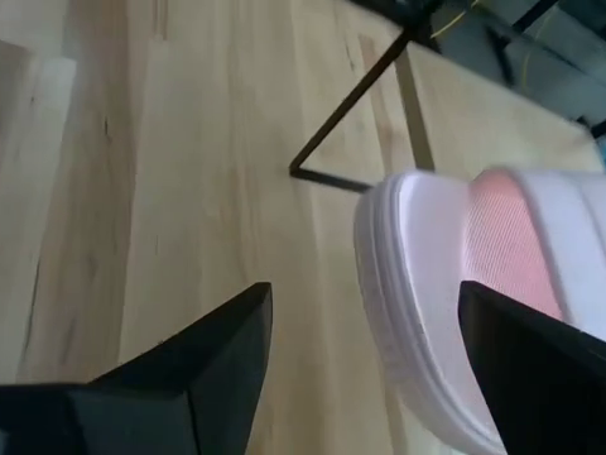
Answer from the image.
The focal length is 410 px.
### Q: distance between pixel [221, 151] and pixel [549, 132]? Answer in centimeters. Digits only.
24.0

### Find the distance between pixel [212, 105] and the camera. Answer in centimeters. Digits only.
33.6

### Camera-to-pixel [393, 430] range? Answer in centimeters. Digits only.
28.7

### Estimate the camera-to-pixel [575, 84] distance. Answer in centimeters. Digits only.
354.8

